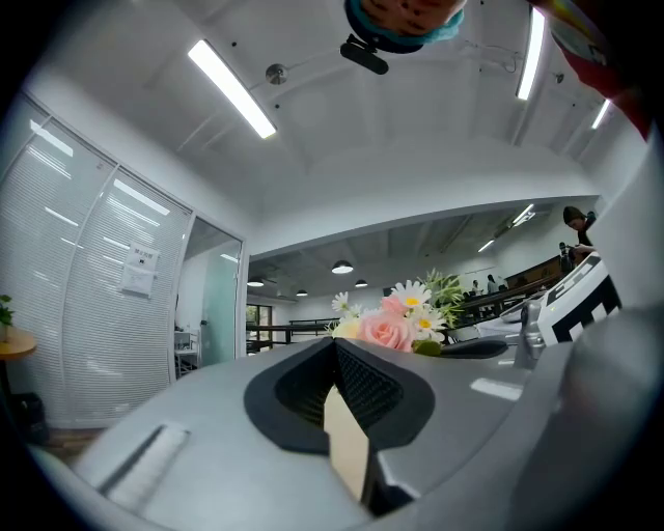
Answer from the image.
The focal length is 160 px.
Tell me the distance from the viewpoint to the point at 250,320. The estimated depth of the point at 250,320 from the camera is 20.0 feet.
The point at 314,216 from the point at 305,226, distance? The distance from the point at 314,216 to the point at 305,226 is 0.7 feet.
How far does the point at 193,256 lie from the point of view of this shot? In this image, the depth of the point at 193,256 is roughly 5.4 feet.
Please tell me the depth of the point at 336,155 as seen from the camera. By my estimate, the point at 336,155 is 8.1 feet from the camera.
Report the depth value at the point at 314,216. From where the picture was taken, the point at 314,216 is about 7.6 feet away.
camera to the point at 244,252 distance pls The z-distance from the camera to the point at 244,252 is 7.9 feet.
Please tell me the depth of the point at 368,139 as seen from the camera. Measured from the camera, the point at 368,139 is 7.3 feet away.
